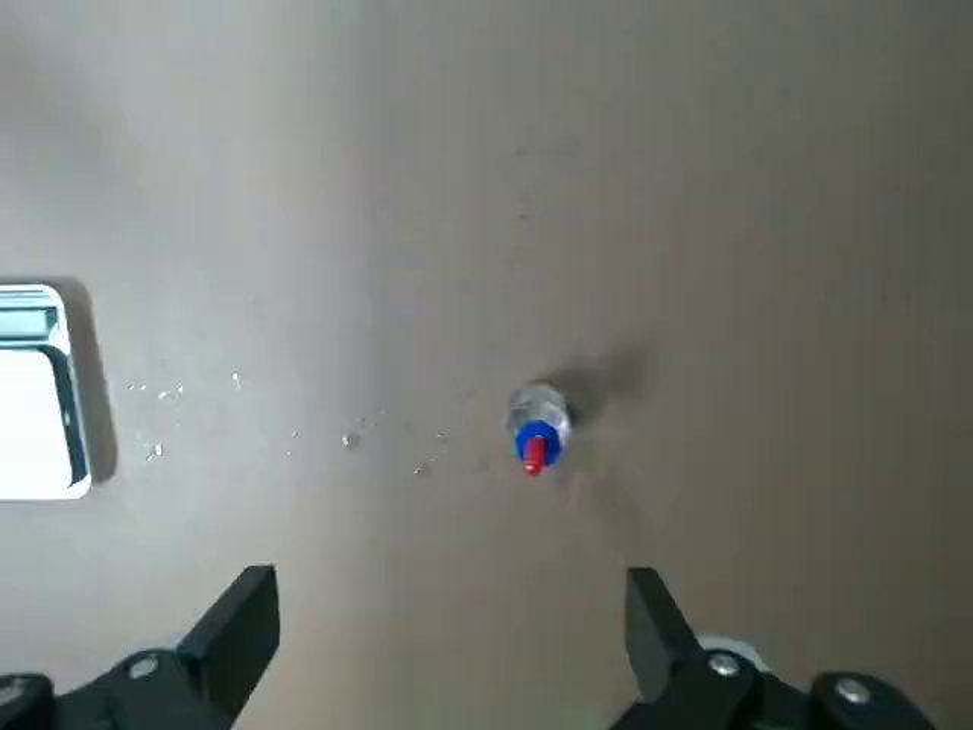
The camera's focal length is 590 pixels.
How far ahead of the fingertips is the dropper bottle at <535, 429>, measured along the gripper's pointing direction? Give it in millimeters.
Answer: 286 mm
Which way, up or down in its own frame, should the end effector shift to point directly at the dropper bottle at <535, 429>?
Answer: down
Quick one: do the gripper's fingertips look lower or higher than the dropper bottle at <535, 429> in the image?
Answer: lower
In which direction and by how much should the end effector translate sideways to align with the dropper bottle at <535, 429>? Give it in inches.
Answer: right by 1.7 in
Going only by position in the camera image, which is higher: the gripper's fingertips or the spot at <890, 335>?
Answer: the spot at <890, 335>
